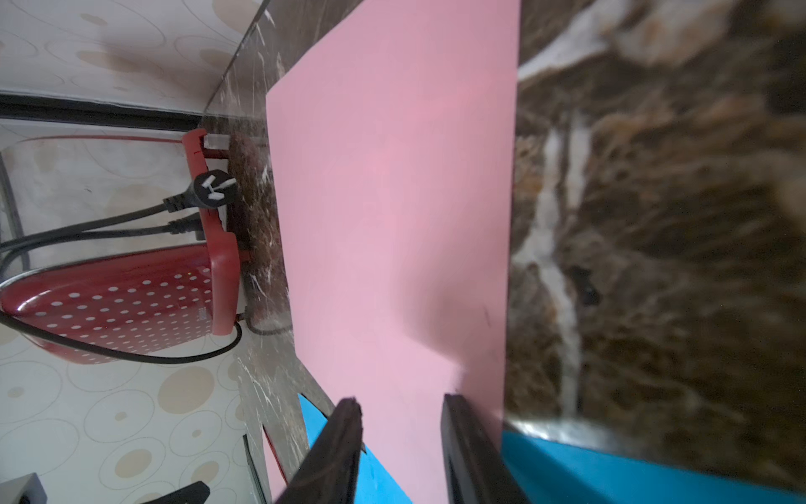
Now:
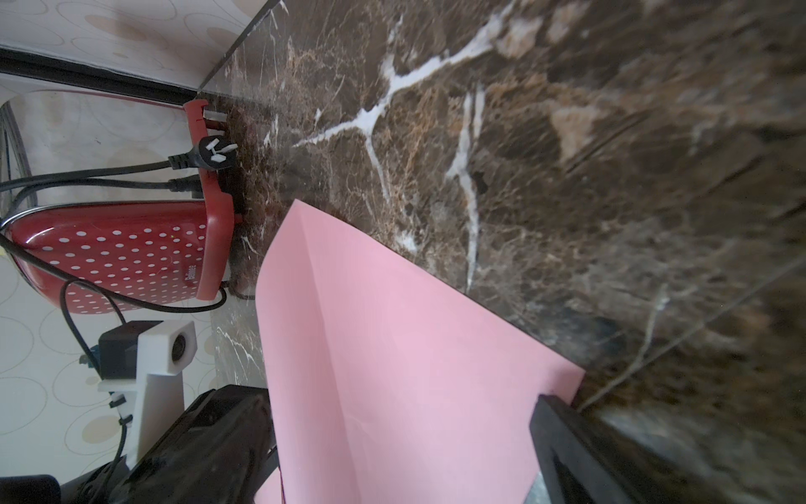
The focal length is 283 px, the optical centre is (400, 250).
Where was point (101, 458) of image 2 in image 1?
[135, 492]
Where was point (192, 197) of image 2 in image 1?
[193, 238]
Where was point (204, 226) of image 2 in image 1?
[208, 269]
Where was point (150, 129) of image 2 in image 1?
[145, 168]
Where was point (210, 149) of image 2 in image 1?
[207, 186]
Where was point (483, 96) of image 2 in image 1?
[587, 138]
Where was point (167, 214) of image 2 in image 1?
[166, 262]
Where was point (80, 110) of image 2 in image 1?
[69, 157]
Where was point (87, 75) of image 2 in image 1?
[93, 111]
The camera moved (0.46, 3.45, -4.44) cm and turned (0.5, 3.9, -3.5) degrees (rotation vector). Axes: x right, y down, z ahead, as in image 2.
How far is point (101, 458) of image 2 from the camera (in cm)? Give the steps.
Same point in image 1: (135, 492)
Lens distortion: small, but non-square pixels can throw off triangulation
Estimated depth ≈ 61.7 cm
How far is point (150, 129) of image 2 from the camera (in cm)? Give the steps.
Same point in image 1: (145, 168)
Lens distortion: small
Corrected for the turn = (145, 168) rotated by (-0.5, -3.9, 3.5) degrees = (115, 148)
Shift in x = 115 - 150 = -35 px
Pixels from centre = 115 - 400 = -285 px
Depth = (focal length * move right - pixels from centre * move ahead) / shift = (283 * 0.46 - (-285) * (-4.44)) / (-35) = (130.18 - 1265.4) / (-35) = -1135.22 / (-35) = 32.4 cm
